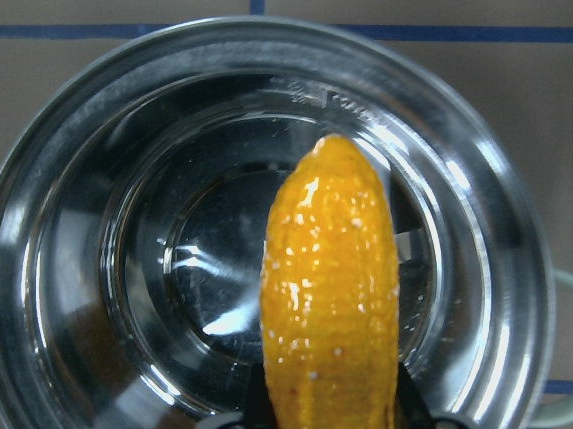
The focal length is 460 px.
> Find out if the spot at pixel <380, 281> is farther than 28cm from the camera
no
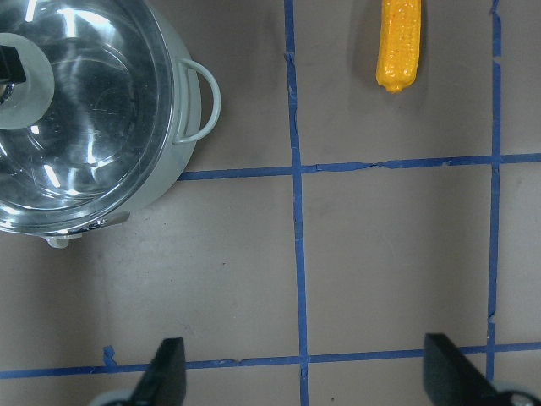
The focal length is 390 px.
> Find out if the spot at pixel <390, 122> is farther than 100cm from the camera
no
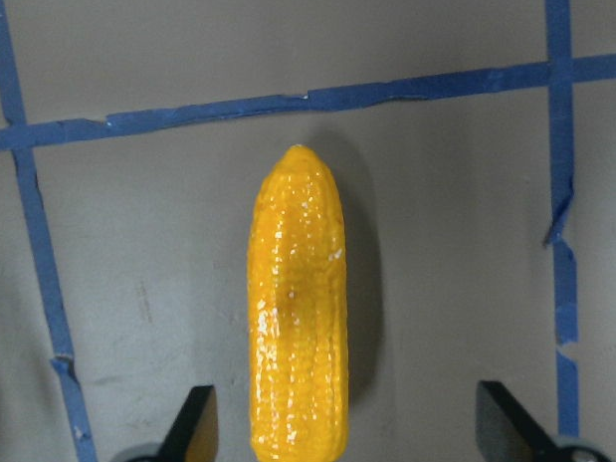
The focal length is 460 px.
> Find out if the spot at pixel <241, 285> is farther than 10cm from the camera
yes
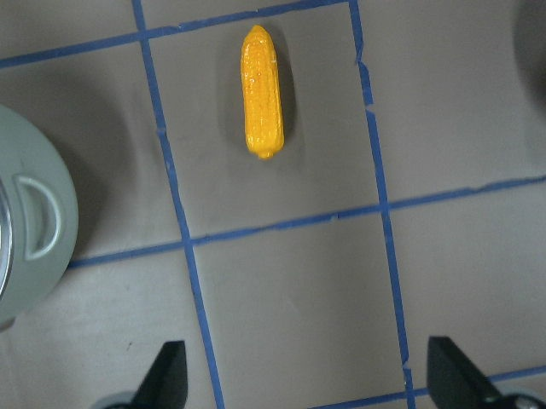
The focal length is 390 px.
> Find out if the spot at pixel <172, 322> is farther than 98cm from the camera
no
